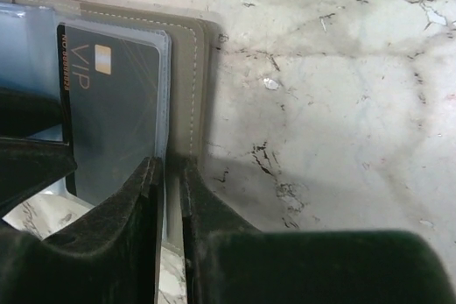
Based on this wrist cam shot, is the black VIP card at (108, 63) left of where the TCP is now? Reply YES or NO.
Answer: YES
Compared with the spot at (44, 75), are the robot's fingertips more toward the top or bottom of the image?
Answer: bottom
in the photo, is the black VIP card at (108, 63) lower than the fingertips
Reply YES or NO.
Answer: NO
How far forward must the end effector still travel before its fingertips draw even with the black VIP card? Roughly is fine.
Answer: 3 cm
